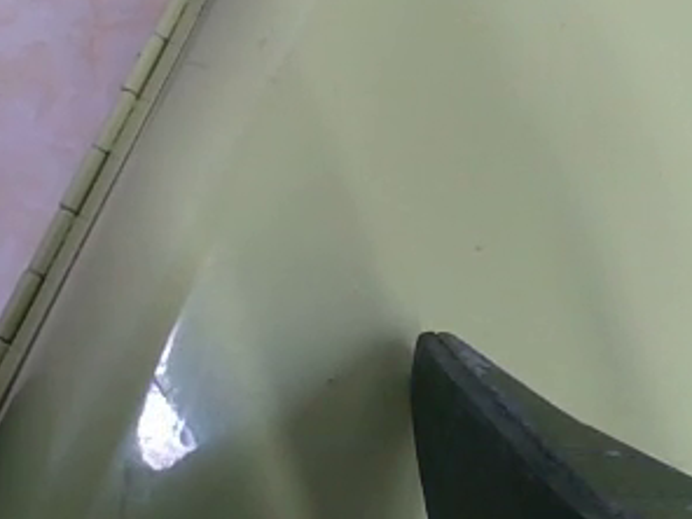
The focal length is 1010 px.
Quick one: depth of the surface at (x=506, y=132), in centimeters? Answer in JSON.
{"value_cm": 17.1}
Tell me the distance between the camera and the surface at (x=637, y=12). Report lengths in centimeters. Answer in JSON.
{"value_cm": 18.7}
Give me the depth of the surface at (x=33, y=323). Report lengths in centimeters. Answer in JSON.
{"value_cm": 14.7}
Next: depth of the surface at (x=87, y=87) minus depth of the surface at (x=573, y=213). Report lengths in centimeters. Answer in JSON.
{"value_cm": 18.3}
What's the distance from my viewpoint to the surface at (x=400, y=358), in centimeters? Answer in JSON.
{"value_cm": 15.6}
